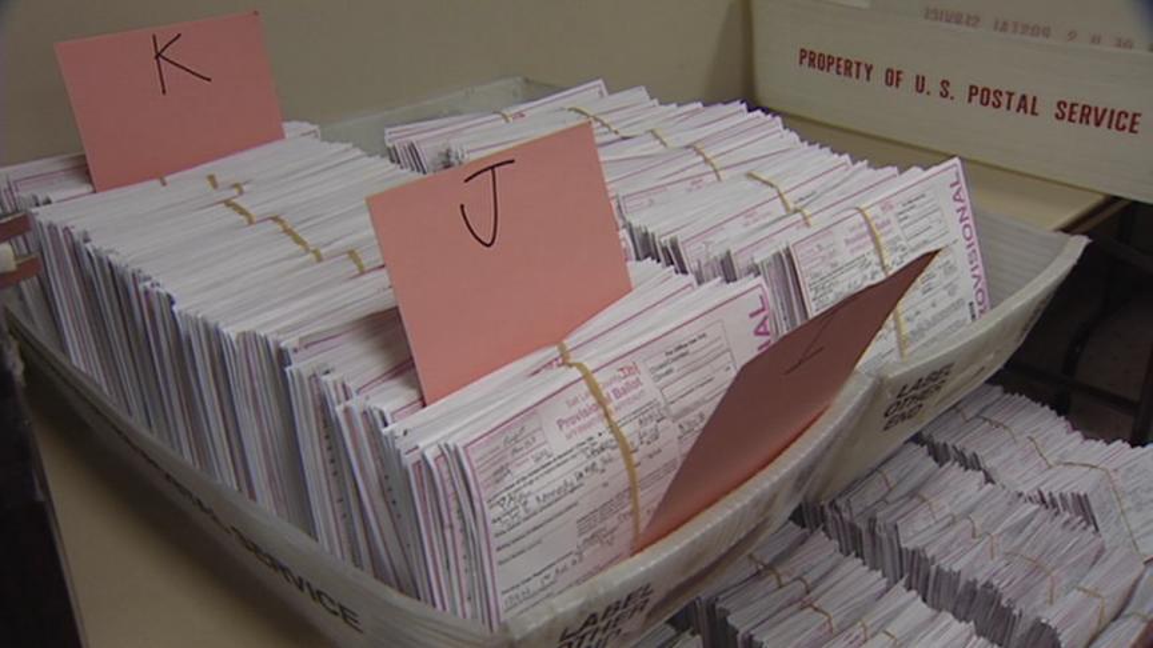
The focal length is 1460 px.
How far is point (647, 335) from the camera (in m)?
0.938
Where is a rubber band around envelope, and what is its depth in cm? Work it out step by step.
Location: (615, 432)
Opposite edges: (562, 342), (639, 536)
Apparent span = √((639 - 562)² + (536 - 342)²) = 209 px
Real span ≈ 13.0 cm
Depth = focal length × real span / apparent span = 1460 × 13.0 / 209 = 90.8 cm
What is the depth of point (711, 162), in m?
1.263
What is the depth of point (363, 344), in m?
0.932
